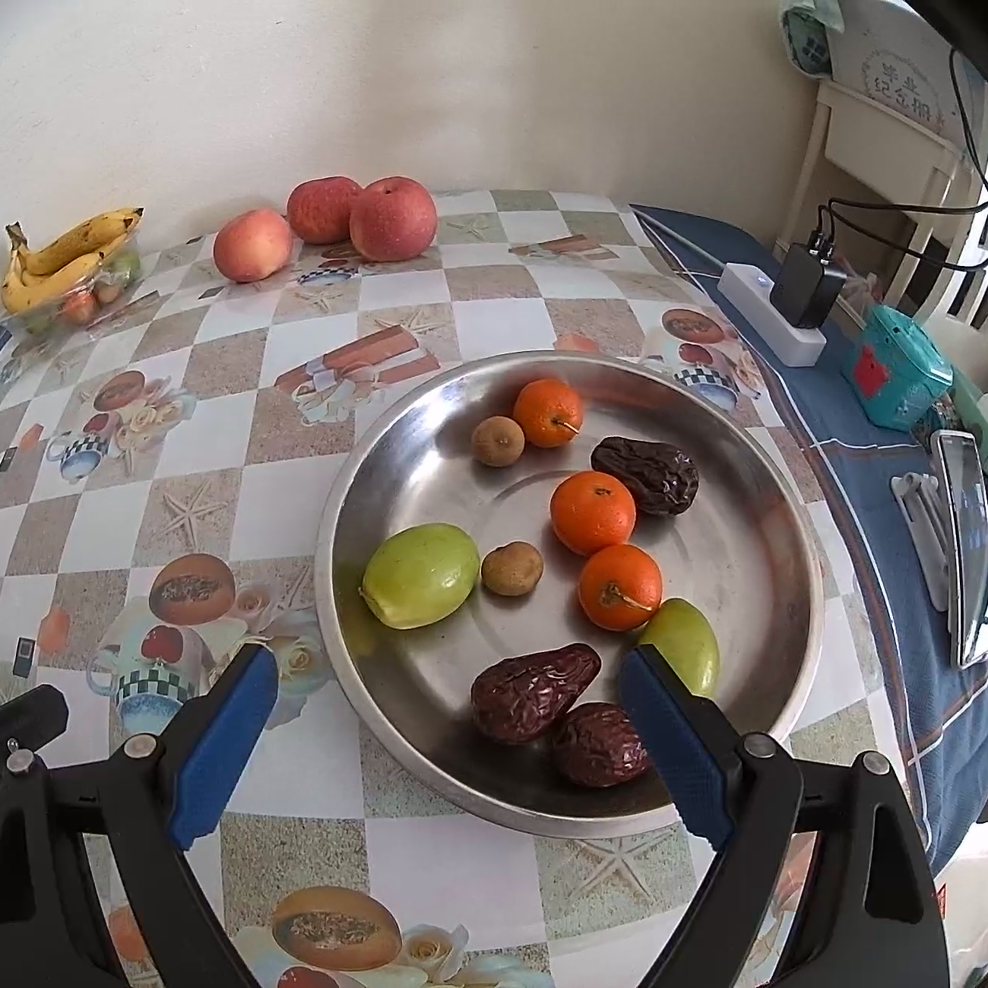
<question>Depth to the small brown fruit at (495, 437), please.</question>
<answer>22.4 centimeters.</answer>
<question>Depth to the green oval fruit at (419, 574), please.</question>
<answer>17.8 centimeters.</answer>
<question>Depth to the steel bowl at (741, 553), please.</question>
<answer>20.5 centimeters.</answer>
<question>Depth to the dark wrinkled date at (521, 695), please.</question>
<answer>15.7 centimeters.</answer>
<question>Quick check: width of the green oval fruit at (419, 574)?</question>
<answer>4.9 centimeters.</answer>
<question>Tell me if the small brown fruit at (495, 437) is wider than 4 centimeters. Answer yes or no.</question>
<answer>No.</answer>
